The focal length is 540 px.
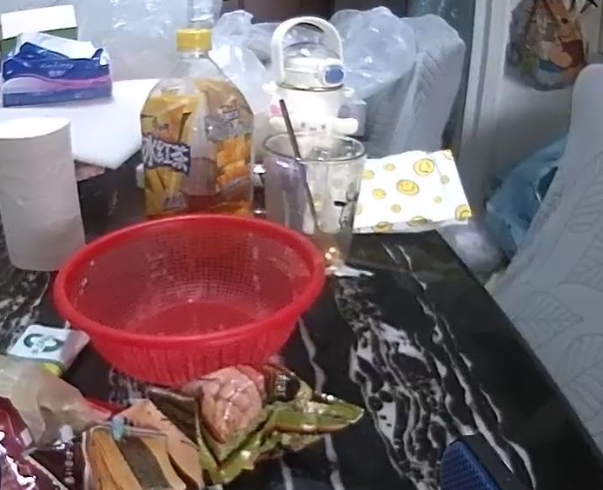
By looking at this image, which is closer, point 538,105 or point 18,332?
point 18,332

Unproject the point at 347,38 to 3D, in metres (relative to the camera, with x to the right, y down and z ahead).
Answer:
(0.080, -0.327, 0.806)

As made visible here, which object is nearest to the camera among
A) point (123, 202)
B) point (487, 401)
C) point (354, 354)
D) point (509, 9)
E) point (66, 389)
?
point (66, 389)

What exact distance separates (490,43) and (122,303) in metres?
1.92

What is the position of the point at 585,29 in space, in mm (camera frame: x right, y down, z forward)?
(1202, -896, 1874)

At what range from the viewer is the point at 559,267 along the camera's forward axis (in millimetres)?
636

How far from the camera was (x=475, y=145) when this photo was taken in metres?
2.08

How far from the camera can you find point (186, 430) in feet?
0.84

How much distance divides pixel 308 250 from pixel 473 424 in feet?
0.53

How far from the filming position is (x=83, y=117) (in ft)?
1.87

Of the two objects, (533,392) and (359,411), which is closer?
(359,411)

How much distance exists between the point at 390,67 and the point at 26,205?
1.741 ft

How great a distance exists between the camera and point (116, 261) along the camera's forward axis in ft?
1.28

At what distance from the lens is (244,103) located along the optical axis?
443 mm

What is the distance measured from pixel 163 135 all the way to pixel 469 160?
1.87 meters

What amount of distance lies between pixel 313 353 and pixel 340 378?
3.1 centimetres

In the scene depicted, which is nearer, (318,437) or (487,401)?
(318,437)

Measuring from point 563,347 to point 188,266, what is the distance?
0.45 metres

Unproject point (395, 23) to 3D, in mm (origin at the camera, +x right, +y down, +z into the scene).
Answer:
(153, -341, 770)

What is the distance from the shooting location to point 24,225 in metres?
0.42

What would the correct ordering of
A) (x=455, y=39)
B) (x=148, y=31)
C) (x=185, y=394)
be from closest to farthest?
(x=185, y=394)
(x=455, y=39)
(x=148, y=31)

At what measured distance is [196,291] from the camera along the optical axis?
425 millimetres

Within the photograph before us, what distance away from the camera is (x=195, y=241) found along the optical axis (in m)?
0.42
